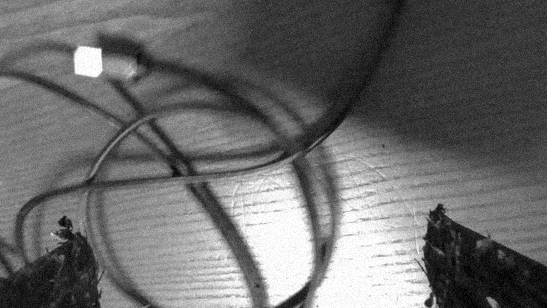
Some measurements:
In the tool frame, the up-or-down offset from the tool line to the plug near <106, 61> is 38 mm up.
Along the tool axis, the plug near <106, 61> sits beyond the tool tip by 87 mm.
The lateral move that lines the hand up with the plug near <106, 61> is 70 mm to the left.
